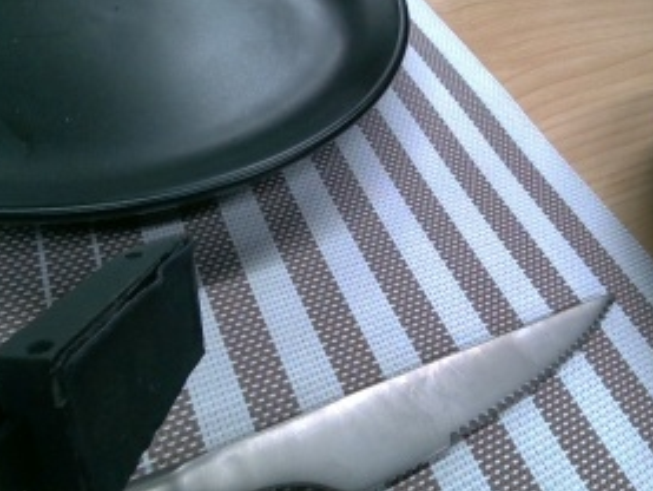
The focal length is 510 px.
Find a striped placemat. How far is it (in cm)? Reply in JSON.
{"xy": [432, 232], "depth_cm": 16.5}
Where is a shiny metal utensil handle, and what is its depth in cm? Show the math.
Position in the image: (352, 444)
Endpoints: (358, 391), (392, 477)
Span in pixels = √((392 - 358)² + (477 - 391)²) = 92 px
Physical span ≈ 2.1 cm
Depth = focal length · physical span / span in pixels = 510 · 2.1 / 92 = 11.6 cm
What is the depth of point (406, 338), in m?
0.141
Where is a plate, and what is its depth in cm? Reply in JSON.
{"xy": [119, 74], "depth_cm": 17.2}
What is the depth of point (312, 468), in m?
0.116
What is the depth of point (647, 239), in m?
0.181
